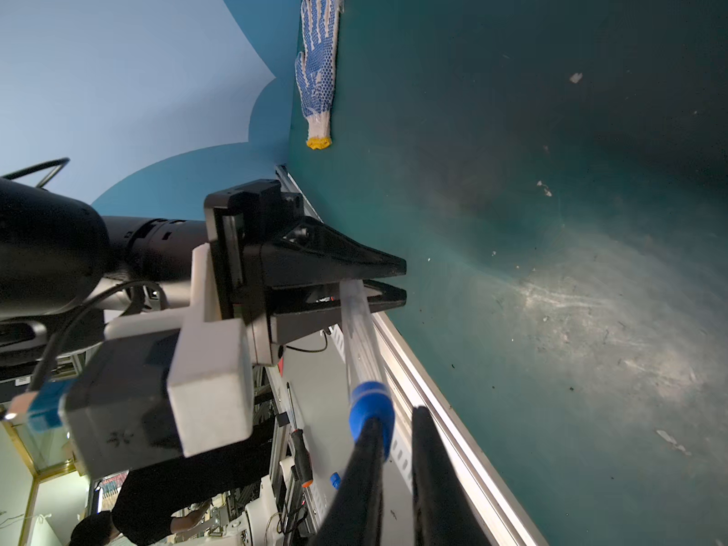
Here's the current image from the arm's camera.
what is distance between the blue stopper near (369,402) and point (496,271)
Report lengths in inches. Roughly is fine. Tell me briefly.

roughly 7 inches

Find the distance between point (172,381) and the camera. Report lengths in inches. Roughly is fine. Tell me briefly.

Looks like 4 inches.

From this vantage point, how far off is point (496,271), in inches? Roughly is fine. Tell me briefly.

9 inches from the camera.

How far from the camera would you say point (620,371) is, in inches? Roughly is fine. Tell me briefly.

About 6 inches.

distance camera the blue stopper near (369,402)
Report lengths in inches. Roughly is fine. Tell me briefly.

Maybe 4 inches.

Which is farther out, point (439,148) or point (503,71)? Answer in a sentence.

Point (439,148), it's more distant.

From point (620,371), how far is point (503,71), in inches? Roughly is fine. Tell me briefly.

Best guess: 8 inches.

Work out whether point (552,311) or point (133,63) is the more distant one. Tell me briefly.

Probably point (133,63).

